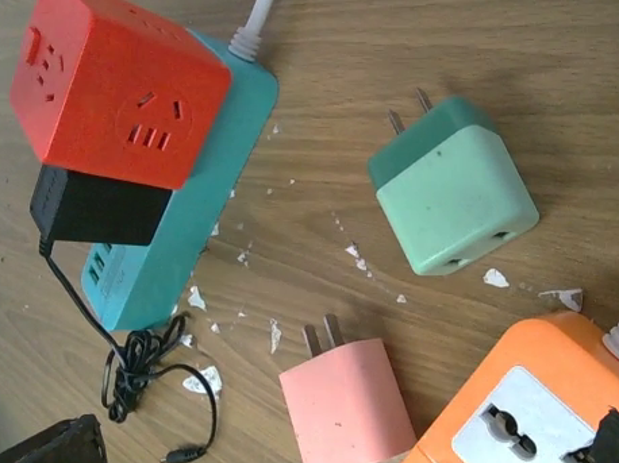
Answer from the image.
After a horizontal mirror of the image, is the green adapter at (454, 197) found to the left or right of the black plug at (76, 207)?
left
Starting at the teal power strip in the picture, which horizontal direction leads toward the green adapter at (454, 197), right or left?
right
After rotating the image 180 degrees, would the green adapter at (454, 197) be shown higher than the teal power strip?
no
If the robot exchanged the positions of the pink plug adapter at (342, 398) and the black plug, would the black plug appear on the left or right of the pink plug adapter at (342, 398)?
right
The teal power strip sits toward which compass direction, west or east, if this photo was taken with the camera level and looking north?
west
